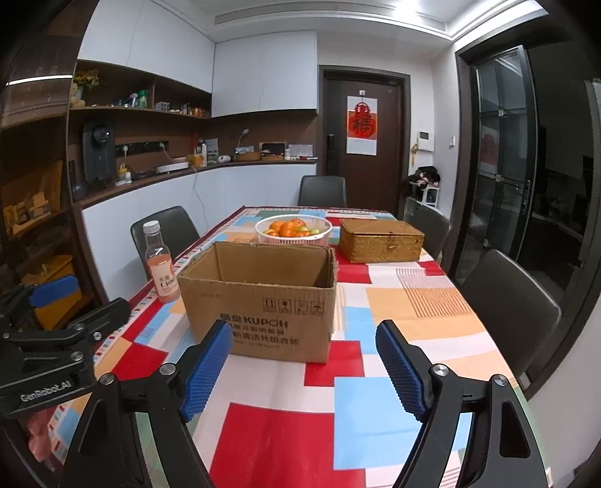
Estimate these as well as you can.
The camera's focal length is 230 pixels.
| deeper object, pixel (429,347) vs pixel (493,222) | Pixel (493,222). |
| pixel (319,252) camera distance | 42.3 cm. |
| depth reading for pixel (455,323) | 42.4 cm. |
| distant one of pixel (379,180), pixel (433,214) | Pixel (379,180). |
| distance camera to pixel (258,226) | 79.2 cm. |
